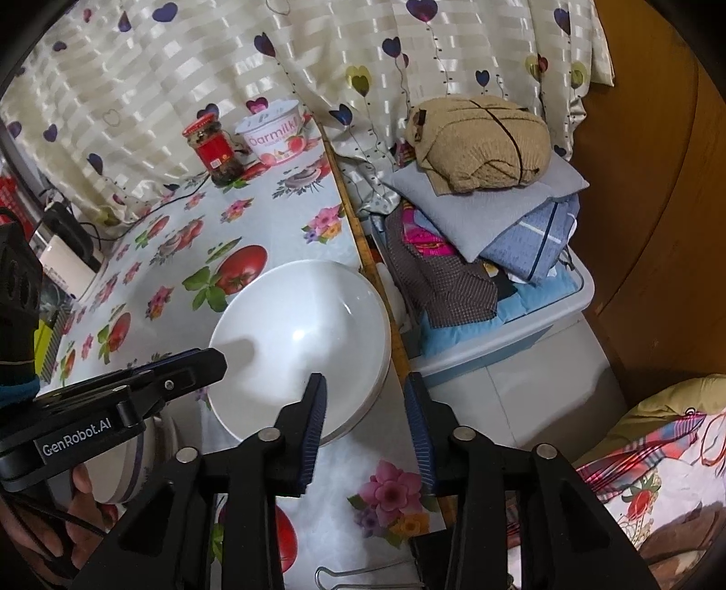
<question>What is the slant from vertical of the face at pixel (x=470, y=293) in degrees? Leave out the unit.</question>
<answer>74</answer>
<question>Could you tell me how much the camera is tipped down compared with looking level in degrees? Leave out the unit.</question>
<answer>53</answer>
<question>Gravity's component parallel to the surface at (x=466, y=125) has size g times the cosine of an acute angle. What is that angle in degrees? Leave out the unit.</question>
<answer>76</answer>
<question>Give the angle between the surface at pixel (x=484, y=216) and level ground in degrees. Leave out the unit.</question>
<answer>29</answer>
